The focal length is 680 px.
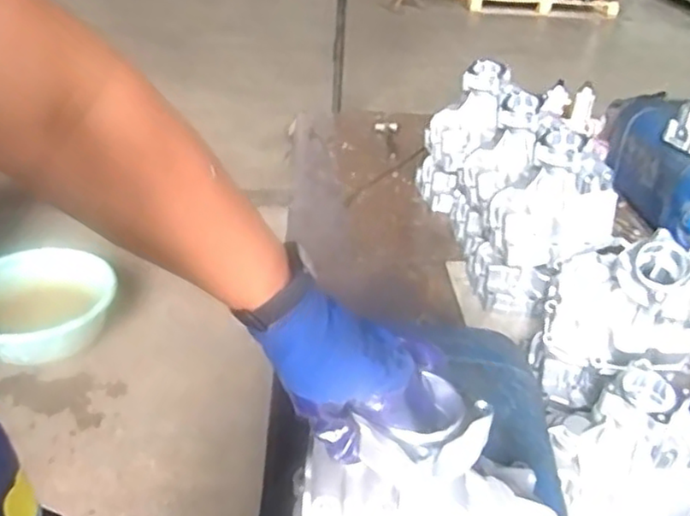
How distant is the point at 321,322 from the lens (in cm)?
46.1

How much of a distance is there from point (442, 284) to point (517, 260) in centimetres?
18.9

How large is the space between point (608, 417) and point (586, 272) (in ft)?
0.85

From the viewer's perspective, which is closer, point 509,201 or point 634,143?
point 509,201

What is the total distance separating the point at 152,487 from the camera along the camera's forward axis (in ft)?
4.74

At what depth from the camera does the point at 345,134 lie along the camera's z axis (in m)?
2.12

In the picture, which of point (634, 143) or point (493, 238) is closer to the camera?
point (493, 238)

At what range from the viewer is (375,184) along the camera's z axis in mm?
1744

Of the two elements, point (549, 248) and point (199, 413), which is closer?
point (549, 248)

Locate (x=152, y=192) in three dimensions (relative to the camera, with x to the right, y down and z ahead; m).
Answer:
(-0.102, -0.035, 0.368)

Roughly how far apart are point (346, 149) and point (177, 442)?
90.3 cm

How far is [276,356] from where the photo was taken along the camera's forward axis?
45.6 cm

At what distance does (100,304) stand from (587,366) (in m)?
1.24

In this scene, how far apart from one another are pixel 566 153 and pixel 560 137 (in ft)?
0.10

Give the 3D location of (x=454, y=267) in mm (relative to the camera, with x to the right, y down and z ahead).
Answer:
(232, 21, 1433)

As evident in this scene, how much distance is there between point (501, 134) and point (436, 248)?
11.15 inches

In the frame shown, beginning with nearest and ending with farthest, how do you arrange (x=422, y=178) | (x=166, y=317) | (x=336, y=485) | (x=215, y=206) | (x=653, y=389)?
(x=215, y=206)
(x=336, y=485)
(x=653, y=389)
(x=422, y=178)
(x=166, y=317)

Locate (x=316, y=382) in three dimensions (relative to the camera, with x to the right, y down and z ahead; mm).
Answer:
(-19, 85, 463)

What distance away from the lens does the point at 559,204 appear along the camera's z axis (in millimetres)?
1220

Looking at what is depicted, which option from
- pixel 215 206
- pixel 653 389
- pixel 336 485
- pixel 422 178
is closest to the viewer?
pixel 215 206

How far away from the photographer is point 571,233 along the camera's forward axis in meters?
1.26

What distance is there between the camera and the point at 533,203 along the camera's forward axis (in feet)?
4.09

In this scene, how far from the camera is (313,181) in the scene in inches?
64.19
